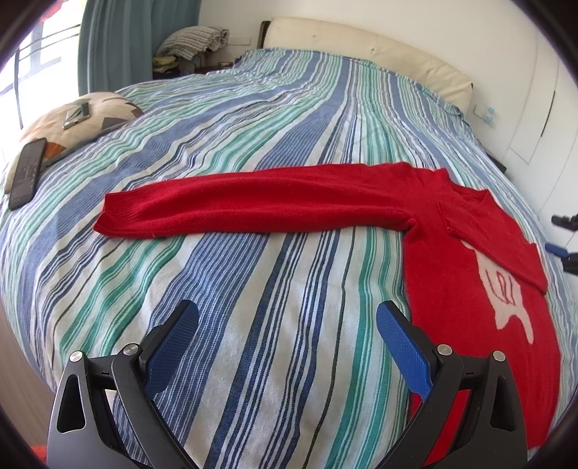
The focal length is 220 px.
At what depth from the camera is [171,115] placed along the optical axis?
367 mm

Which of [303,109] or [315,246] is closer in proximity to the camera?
[315,246]

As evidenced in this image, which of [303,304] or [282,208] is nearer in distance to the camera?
[303,304]

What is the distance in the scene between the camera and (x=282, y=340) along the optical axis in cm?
12.8

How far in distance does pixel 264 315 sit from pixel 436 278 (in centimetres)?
16.1

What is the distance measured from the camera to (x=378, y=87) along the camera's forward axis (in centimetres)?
99.5

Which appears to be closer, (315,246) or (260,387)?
(260,387)

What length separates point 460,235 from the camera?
22.0 cm

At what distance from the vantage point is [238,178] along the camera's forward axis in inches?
8.33

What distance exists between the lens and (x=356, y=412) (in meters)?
0.100

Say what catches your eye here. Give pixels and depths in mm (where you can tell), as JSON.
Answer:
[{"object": "striped bedspread", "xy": [252, 288], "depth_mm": 150}, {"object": "dark remote", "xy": [26, 173]}, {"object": "white animal design", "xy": [506, 299]}, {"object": "cream headboard", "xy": [361, 47]}, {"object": "red sweater", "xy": [466, 260], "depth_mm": 198}, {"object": "blue curtain", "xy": [137, 39]}]

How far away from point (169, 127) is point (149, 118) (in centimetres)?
9.3

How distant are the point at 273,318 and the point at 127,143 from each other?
14.14 inches

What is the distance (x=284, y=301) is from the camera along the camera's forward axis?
14.7 centimetres

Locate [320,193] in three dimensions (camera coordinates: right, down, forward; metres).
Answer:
(0.035, -0.047, 0.222)

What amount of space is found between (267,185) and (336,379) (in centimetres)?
17.7

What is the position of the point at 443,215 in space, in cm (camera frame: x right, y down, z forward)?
(21.0, -3.3, 24.4)

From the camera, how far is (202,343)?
11.8 cm
